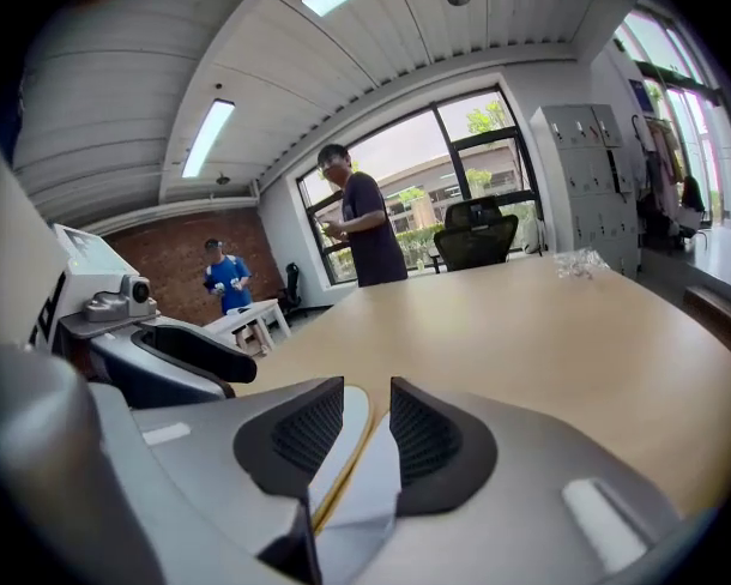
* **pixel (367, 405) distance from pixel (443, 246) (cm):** 100.5
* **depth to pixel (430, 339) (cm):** 32.7
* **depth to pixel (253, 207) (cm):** 316.4
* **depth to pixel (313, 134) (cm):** 203.6
